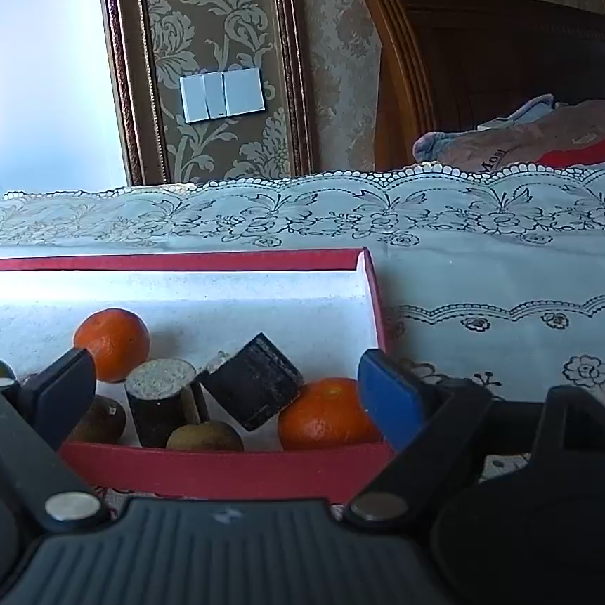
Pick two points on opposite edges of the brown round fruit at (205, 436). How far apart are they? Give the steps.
Actual span ≈ 2.8 cm
Endpoints: (169, 436), (239, 436)
Apparent span = 239 − 169 = 70 px
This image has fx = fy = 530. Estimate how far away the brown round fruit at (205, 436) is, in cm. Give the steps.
Depth = focal length × actual span / apparent span = 530 × 2.8 / 70 = 21.2 cm
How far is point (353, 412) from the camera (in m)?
0.19
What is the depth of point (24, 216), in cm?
66.1
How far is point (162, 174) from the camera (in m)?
0.98
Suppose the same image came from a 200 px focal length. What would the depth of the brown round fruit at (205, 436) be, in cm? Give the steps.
Depth = focal length × actual span / apparent span = 200 × 2.8 / 70 = 8.0 cm
